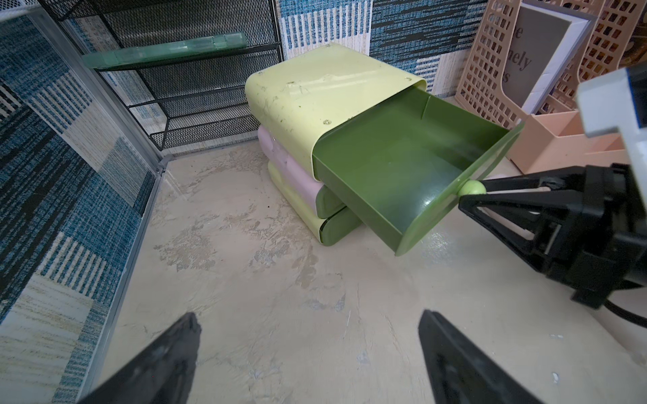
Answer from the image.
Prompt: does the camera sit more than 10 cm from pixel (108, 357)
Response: yes

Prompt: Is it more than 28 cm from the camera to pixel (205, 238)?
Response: yes

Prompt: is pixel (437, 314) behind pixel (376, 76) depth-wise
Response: no

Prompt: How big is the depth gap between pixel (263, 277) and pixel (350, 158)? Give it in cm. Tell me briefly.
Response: The gap is 8.1 cm.

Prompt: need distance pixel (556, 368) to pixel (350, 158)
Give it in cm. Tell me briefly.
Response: Estimated: 34.9 cm.

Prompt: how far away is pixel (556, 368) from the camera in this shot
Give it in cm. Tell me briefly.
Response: Around 27.6 cm.

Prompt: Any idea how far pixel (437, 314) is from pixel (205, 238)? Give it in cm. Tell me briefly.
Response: Straight line: 45.2 cm.

